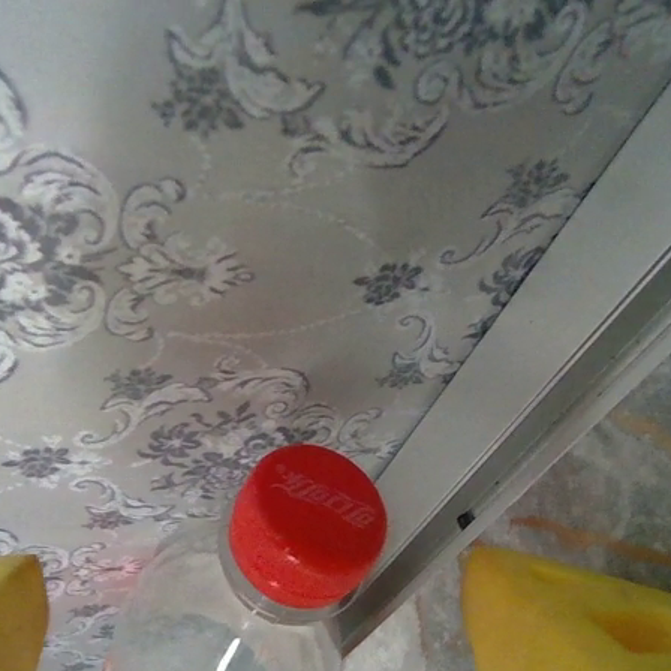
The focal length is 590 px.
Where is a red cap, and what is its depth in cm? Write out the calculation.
Location: (309, 520)
Opposite edges: (262, 594), (350, 462)
Apparent size = √((350 − 262)² + (594 − 462)²) = 159 px
True size ≈ 3.1 cm
Distance = focal length × true size / apparent size = 590 × 3.1 / 159 = 11.5 cm
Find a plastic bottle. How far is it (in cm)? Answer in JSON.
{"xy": [225, 635], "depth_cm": 15.5}
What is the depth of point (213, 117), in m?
0.085
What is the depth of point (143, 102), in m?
0.081
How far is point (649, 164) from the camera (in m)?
0.097
